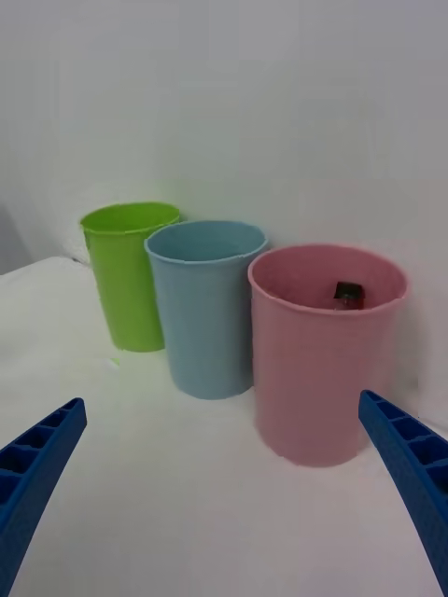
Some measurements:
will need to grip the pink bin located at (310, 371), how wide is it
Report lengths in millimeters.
Around 150 mm across.

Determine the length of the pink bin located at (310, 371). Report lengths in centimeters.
26.0 cm.

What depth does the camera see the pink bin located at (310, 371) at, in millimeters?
364 mm or so.

